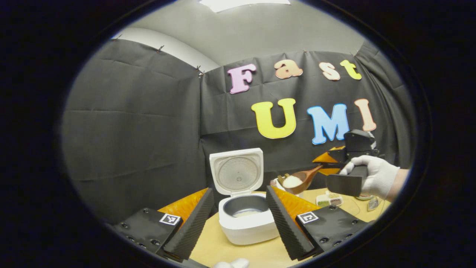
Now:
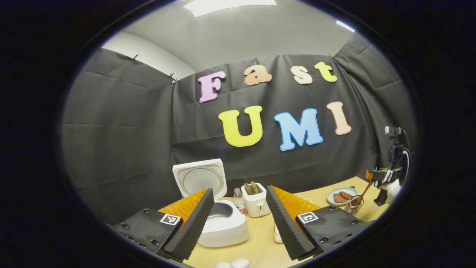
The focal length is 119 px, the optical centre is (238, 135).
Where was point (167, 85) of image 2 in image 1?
[195, 77]
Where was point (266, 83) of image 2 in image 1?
[297, 77]
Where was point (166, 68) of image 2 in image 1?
[191, 61]
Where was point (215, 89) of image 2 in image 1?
[246, 81]
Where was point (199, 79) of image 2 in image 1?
[229, 71]
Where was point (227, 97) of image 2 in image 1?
[259, 89]
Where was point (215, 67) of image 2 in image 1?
[244, 60]
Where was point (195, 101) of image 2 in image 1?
[225, 92]
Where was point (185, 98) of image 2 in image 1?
[215, 90]
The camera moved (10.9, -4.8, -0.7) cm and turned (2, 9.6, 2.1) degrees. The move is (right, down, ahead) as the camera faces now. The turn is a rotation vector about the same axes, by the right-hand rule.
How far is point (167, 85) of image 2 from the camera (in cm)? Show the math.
Same point in image 1: (195, 77)
Lens distortion: too large to triangulate
Depth: about 111.3 cm
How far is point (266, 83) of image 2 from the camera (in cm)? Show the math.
Same point in image 1: (297, 77)
Lens distortion: too large to triangulate
Depth: about 92.0 cm
